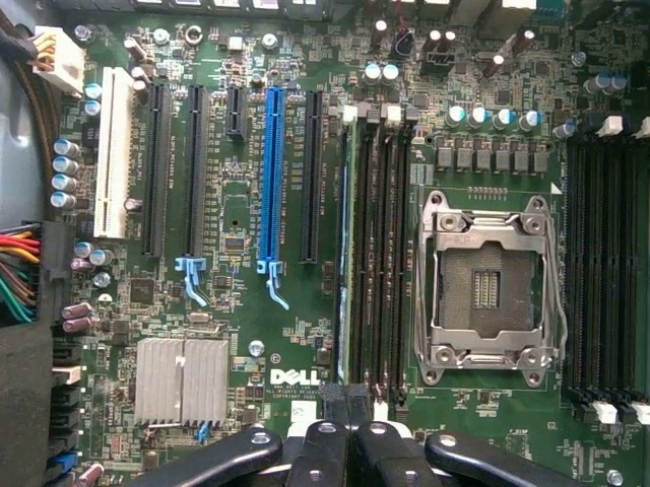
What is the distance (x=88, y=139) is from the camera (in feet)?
0.684

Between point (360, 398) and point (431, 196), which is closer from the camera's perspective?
point (360, 398)

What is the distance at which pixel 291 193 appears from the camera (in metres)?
0.216

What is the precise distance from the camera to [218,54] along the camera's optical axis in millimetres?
217

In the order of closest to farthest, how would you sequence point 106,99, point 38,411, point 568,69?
point 38,411
point 106,99
point 568,69

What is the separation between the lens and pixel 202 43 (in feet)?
0.713

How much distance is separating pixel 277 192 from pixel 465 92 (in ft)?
0.387

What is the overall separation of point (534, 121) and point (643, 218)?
0.085 metres

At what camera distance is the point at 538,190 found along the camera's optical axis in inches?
8.65

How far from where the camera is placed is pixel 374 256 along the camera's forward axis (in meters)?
0.214

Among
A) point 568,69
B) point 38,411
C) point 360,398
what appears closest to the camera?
point 360,398

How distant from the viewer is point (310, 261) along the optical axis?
8.25 inches

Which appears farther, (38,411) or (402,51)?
(402,51)

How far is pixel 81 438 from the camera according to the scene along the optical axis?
0.209 m

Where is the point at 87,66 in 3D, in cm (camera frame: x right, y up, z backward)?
(-12.8, 9.9, -21.5)

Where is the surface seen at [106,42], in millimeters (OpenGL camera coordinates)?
(-119, 112, -215)

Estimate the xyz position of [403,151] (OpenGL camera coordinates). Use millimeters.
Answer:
(43, 52, -215)

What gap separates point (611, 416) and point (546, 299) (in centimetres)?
6.4

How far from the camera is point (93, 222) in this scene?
20.9cm

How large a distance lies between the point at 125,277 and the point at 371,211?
0.446 ft

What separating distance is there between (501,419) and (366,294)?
10.1 cm

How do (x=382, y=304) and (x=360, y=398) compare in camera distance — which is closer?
(x=360, y=398)

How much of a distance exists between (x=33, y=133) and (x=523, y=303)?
0.275 meters
